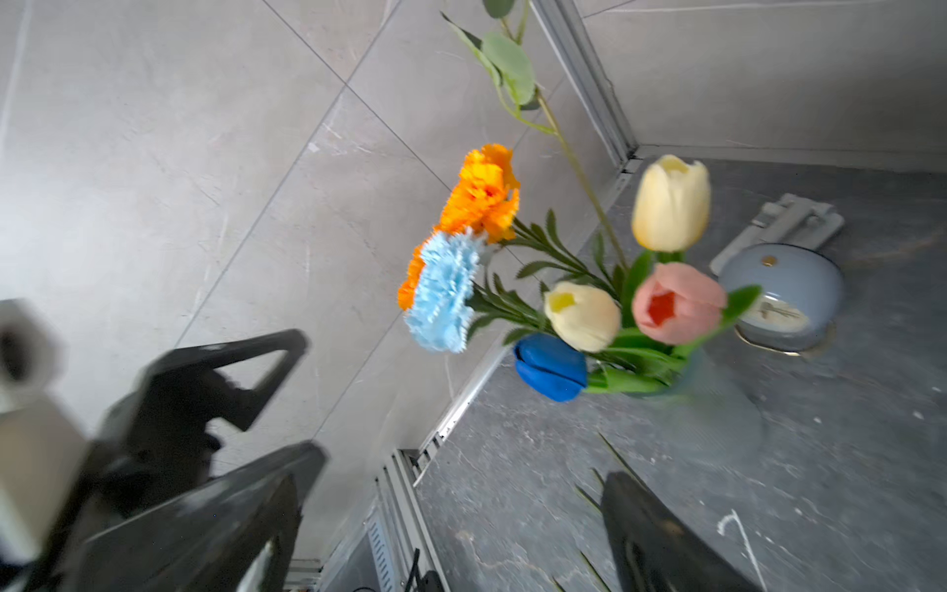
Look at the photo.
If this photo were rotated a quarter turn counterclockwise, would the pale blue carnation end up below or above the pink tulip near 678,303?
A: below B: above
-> A
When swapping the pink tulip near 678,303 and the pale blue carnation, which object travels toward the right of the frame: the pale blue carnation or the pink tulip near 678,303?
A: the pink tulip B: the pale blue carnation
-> B
